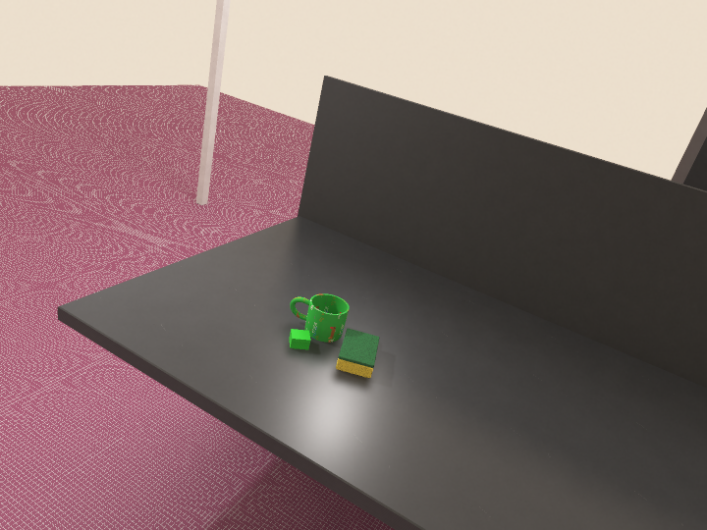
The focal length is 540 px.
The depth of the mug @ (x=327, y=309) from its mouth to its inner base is 2.2 inches.
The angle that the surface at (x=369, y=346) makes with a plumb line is 90°.
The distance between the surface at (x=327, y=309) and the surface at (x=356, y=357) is 6.2 inches.
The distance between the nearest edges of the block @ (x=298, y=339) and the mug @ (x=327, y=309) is 0.5 inches.
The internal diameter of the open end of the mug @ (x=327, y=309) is 2.7 inches.
